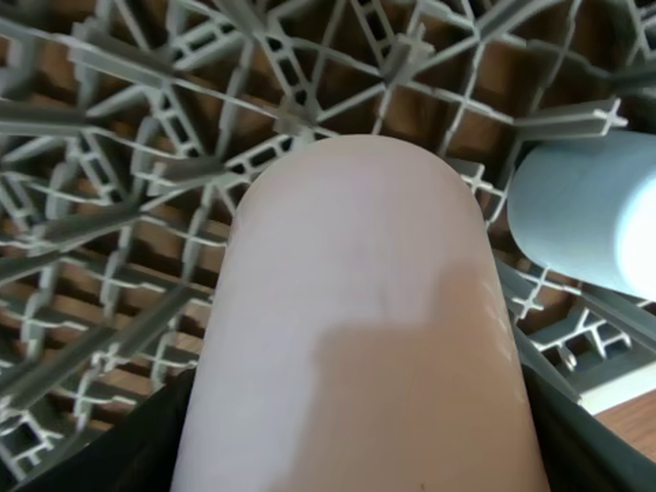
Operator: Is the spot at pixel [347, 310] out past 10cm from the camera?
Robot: no
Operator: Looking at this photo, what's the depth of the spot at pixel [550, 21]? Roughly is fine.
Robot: around 22cm
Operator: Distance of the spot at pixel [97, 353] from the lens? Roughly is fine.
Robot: around 26cm
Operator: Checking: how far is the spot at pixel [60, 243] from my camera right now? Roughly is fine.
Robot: around 18cm
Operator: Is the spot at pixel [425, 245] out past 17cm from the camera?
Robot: no
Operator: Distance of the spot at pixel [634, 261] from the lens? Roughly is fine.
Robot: around 15cm
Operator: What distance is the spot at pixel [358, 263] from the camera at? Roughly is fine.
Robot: around 8cm
